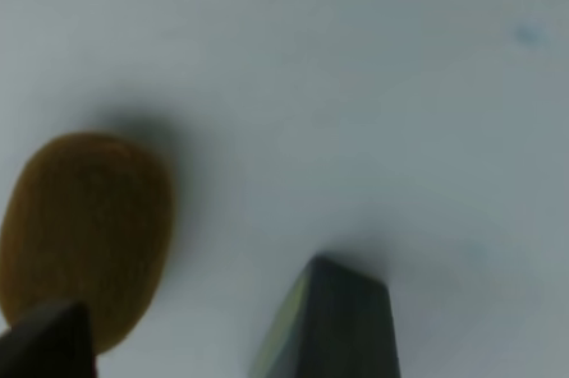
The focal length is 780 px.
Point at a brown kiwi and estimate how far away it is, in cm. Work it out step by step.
Location: (83, 230)
Opposite edges: (5, 211), (165, 264)
Size in pixels = sqrt((165 - 5)^2 + (264 - 211)^2) = 169 px
Actual size: about 5.2 cm
Depth = focal length * actual size / size in pixels = 780 * 5.2 / 169 = 24.0 cm
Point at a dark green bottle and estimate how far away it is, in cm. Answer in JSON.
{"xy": [327, 350], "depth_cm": 22.5}
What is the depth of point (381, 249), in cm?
30.3
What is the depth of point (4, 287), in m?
0.240
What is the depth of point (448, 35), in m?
0.288
